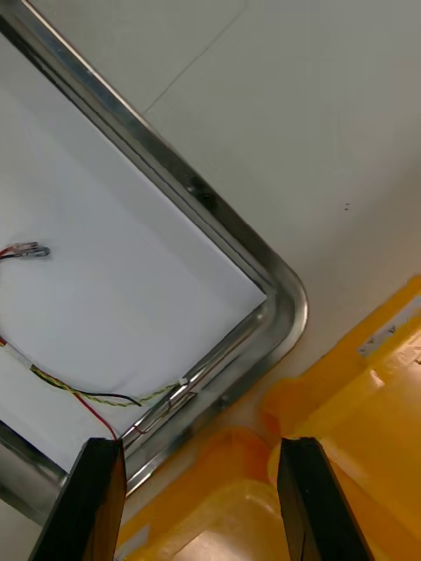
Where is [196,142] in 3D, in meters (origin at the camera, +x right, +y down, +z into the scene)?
(-0.005, -0.091, 0.228)

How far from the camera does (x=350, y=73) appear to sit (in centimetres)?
22.3

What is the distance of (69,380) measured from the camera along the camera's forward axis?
25.8 centimetres

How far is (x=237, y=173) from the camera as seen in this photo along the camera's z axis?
0.768 feet

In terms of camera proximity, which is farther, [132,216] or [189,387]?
[189,387]

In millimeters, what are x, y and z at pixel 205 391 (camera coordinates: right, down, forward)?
(2, 79, 247)

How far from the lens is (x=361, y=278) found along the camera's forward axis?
25.2 cm

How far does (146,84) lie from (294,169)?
11.1cm

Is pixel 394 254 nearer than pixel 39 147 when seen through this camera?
No

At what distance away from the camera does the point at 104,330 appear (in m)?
0.250

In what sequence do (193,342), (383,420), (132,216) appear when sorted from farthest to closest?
(383,420) > (193,342) > (132,216)

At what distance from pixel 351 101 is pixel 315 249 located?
0.100 meters

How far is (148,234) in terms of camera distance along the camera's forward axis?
9.33 inches

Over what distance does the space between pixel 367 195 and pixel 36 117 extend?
22.6 centimetres

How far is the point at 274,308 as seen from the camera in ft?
0.792

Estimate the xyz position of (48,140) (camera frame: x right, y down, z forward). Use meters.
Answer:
(-0.100, -0.090, 0.222)

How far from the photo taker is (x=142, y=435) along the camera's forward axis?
26.2 cm

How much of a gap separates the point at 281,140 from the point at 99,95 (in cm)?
11.7

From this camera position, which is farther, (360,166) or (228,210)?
(360,166)

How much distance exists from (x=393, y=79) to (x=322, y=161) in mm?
68

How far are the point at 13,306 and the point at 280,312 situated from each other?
7.37 inches

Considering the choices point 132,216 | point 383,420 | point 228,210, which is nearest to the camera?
point 228,210

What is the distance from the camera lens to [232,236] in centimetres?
21.1
